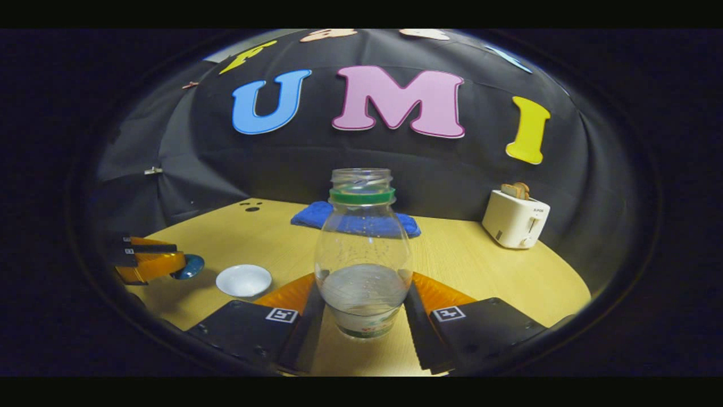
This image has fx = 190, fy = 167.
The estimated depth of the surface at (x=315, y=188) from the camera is 24.1 inches.
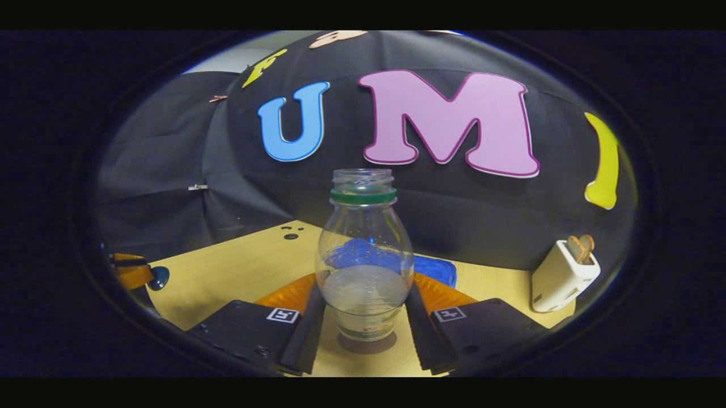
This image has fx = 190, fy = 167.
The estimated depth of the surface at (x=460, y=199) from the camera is 14.3 inches.
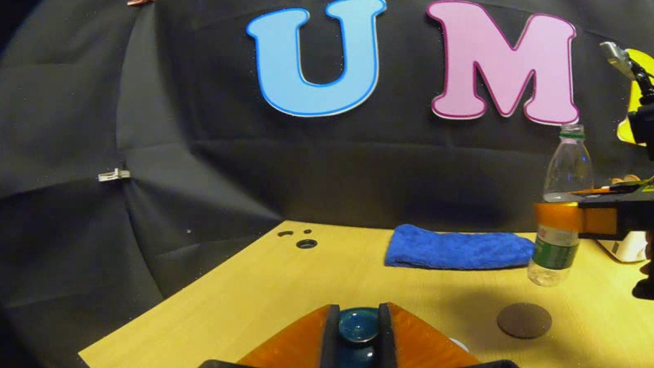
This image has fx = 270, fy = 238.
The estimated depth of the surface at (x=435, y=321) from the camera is 13.0 inches.
